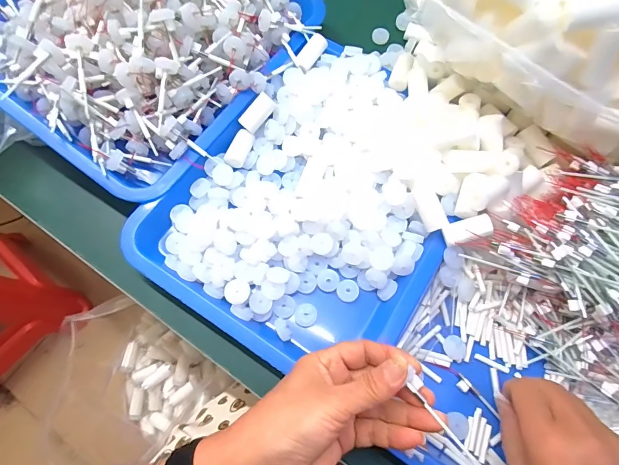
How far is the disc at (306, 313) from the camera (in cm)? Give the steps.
Opposite edges: (305, 303), (305, 327)
True size ≈ 2.3 cm
Apparent size = 327 - 303 = 24 px
Focal length ≈ 370 px
Depth = focal length · true size / apparent size = 370 · 2.3 / 24 = 35.5 cm
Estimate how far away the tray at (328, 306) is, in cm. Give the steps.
Opposite edges: (151, 201), (395, 343)
True size ≈ 28.0 cm
Apparent size = √((395 - 151)² + (343 - 201)²) = 282 px
Depth = focal length · true size / apparent size = 370 · 28.0 / 282 = 36.7 cm
